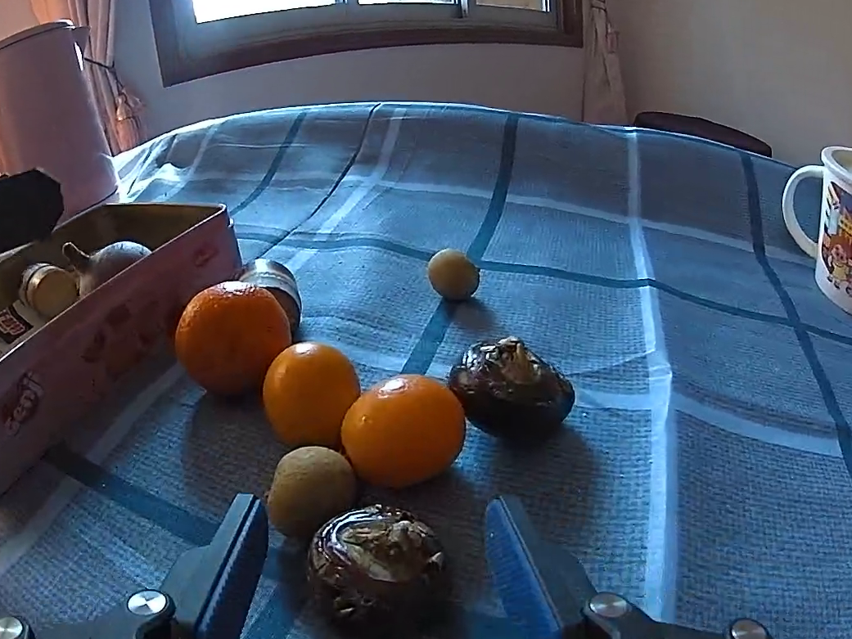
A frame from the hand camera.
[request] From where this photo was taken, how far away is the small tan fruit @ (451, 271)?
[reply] About 9.7 inches.
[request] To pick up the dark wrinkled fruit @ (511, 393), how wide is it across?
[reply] Somewhere near 1.6 inches.
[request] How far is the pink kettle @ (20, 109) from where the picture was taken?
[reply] 14.2 inches or so.
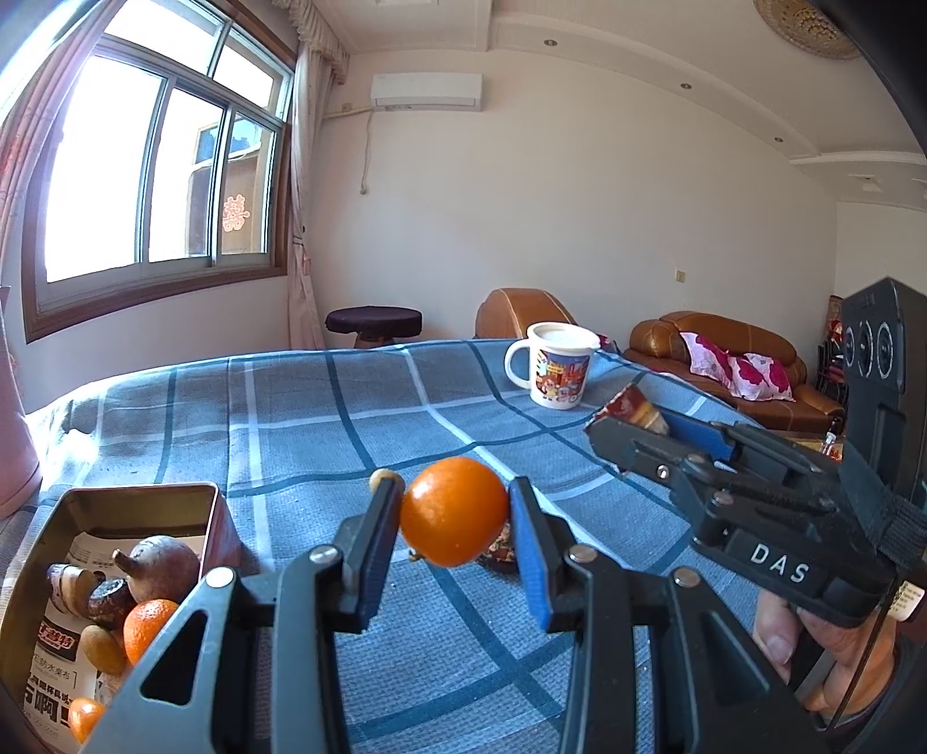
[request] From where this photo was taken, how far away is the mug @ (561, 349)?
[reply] About 16.6 inches.
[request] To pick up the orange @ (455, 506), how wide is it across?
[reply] Somewhere near 1.5 inches.
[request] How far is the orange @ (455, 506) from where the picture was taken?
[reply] 4.3 inches or so.
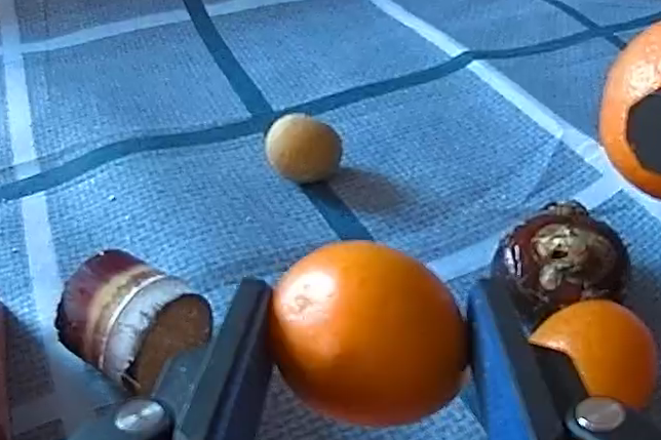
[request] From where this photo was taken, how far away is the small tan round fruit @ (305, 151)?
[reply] About 8.9 inches.
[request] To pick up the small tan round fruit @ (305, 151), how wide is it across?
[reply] Somewhere near 1.1 inches.
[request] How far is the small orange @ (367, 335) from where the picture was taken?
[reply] 4.0 inches or so.
